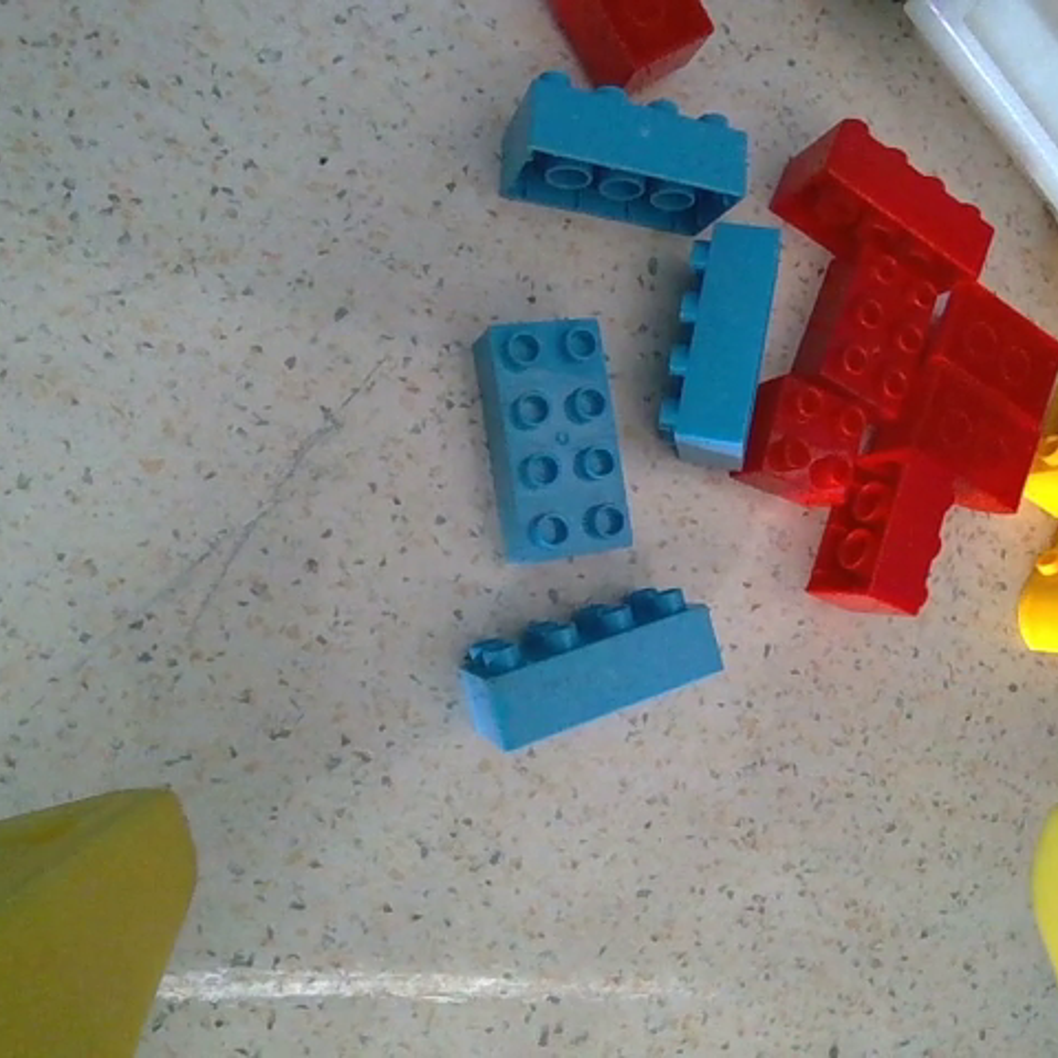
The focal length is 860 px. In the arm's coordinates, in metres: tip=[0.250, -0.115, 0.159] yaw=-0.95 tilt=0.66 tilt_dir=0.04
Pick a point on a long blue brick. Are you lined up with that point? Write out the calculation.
Long blue brick: pixel (545, 395)
Going straight down, the gripper lands at: (394, 688)
Error right in the image: about 0.033 m
Error up in the image: about 0.077 m
Image right, in the arm's axes = (cos(yaw), sin(yaw)) = (cos(-0.95), sin(-0.95)) = (0.582, -0.813)
Image up, in the arm's axes = (-sin(yaw), cos(yaw)) = (0.813, 0.582)
Move = error right * image right + error up * image up = 0.033 * (0.582, -0.813) + 0.077 * (0.813, 0.582) = (0.082, 0.018) m
Target = tip + move = (0.250, -0.115) + (0.082, 0.018) = (0.332, -0.097) m
Length of the move = sqrt(0.082^2 + 0.018^2) = 0.084 m
Lined up (within 0.02 m)? 0.084 >= 0.02, so no
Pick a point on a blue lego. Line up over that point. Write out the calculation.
Blue lego: pixel (594, 153)
Going straight down, the gripper lands at: (394, 688)
Error right in the image: about 0.043 m
Error up in the image: about 0.140 m
Image right, in the arm's axes = (cos(yaw), sin(yaw)) = (cos(-0.95), sin(-0.95)) = (0.582, -0.813)
Image up, in the arm's axes = (-sin(yaw), cos(yaw)) = (0.813, 0.582)
Move = error right * image right + error up * image up = 0.043 * (0.582, -0.813) + 0.140 * (0.813, 0.582) = (0.139, 0.047) m
Target = tip + move = (0.250, -0.115) + (0.139, 0.047) = (0.389, -0.068) m
Length of the move = sqrt(0.139^2 + 0.047^2) = 0.147 m
Lined up to begin with (within 0.02 m)? 0.147 >= 0.02, so no
